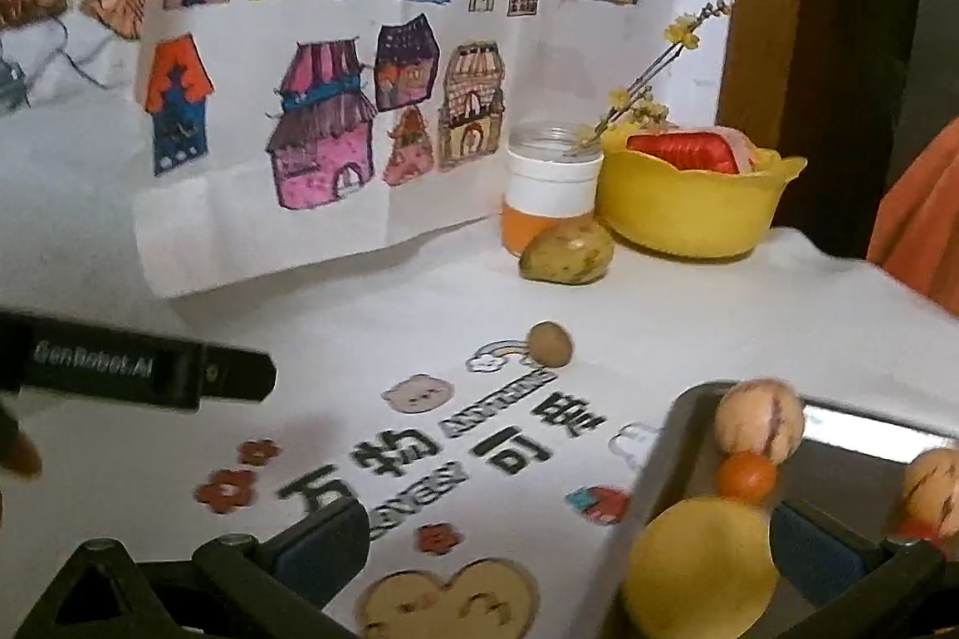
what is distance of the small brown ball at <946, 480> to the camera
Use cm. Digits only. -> 26.0
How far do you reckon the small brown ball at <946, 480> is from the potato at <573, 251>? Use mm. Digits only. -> 314
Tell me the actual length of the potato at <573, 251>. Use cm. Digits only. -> 7.2
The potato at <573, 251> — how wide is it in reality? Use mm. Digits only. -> 50
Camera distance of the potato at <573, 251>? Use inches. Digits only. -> 18.6
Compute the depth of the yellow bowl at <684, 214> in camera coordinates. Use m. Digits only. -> 0.519
